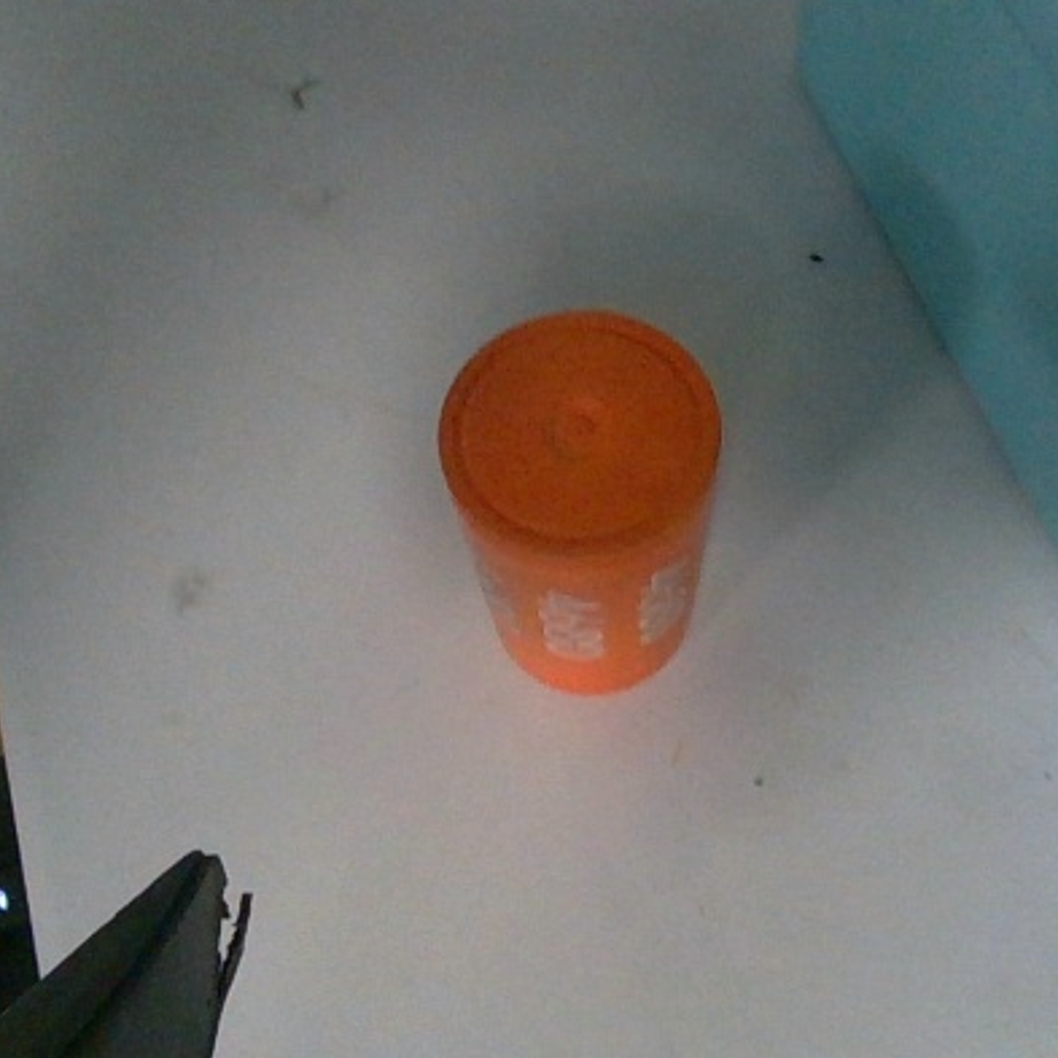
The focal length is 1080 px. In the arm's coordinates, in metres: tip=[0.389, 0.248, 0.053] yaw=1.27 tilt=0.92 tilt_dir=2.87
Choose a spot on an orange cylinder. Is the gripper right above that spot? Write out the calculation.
Orange cylinder: pixel (577, 426)
Going straight down, the gripper lands at: (587, 978)
Offset right in the picture: about -0.002 m
Offset up in the picture: about 0.079 m
Picture right, in the arm's axes = (cos(yaw), sin(yaw)) = (cos(1.27), sin(1.27)) = (0.296, 0.955)
Picture up, in the arm's axes = (-sin(yaw), cos(yaw)) = (-0.955, 0.296)
Move = offset right * picture right + offset up * picture up = -0.002 * (0.296, 0.955) + 0.079 * (-0.955, 0.296) = (-0.076, 0.021) m
Target = tip + move = (0.389, 0.248) + (-0.076, 0.021) = (0.313, 0.269) m
Distance to move = sqrt((-0.076)^2 + 0.021^2) = 0.079 m
Lined up (within 0.02 m)? 0.079 >= 0.02, so no
